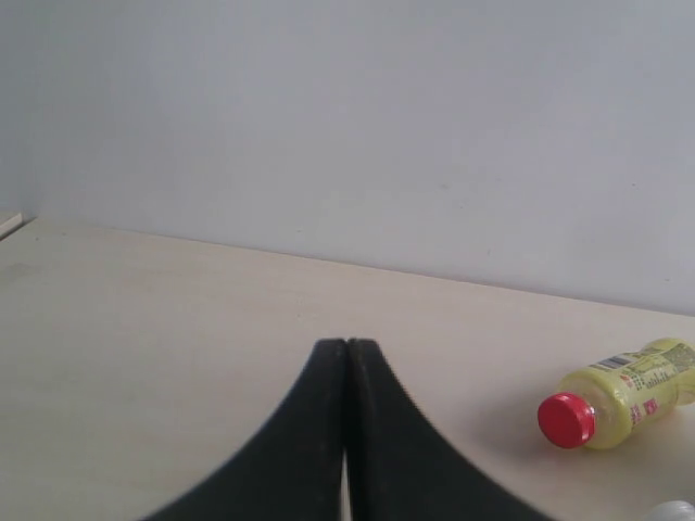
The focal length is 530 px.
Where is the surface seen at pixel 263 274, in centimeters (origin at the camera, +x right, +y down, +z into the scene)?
(-10.0, 4.6, 65.0)

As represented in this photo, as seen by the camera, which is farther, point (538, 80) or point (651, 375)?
point (538, 80)

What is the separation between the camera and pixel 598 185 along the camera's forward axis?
0.646 metres

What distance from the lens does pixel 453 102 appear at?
24.04 inches

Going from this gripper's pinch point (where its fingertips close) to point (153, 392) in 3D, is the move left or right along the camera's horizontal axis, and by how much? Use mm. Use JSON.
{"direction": "left", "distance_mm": 157}

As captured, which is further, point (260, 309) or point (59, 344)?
point (260, 309)

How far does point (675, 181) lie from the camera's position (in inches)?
25.20

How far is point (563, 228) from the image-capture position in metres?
0.673

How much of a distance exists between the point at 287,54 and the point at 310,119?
7.6 centimetres

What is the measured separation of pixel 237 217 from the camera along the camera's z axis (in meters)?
0.688

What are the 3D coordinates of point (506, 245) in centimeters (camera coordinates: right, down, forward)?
(20.7, 1.2, 68.7)

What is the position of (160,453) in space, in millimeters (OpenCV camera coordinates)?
(-131, 153, 380)

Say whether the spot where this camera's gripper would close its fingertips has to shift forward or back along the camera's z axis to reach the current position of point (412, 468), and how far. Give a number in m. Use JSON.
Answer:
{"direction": "back", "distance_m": 0.050}

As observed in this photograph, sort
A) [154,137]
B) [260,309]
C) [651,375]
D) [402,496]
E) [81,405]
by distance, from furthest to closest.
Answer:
[154,137]
[260,309]
[651,375]
[81,405]
[402,496]

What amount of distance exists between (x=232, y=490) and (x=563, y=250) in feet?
2.257

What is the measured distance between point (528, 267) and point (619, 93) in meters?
0.232

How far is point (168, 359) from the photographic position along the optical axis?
0.475 m

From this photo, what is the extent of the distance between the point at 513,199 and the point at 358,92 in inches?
9.03

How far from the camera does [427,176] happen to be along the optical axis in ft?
2.137

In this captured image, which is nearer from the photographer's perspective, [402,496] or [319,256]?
[402,496]

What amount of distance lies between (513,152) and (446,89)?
0.363ft

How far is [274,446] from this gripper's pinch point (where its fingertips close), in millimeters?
47

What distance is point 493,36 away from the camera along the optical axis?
1.895 feet

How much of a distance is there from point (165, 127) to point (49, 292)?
0.226 meters

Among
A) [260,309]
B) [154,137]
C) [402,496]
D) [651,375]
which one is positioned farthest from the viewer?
[154,137]

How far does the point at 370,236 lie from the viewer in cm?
69.0

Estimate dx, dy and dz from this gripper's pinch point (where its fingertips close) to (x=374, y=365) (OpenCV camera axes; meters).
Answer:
(0.004, -0.007, -0.018)
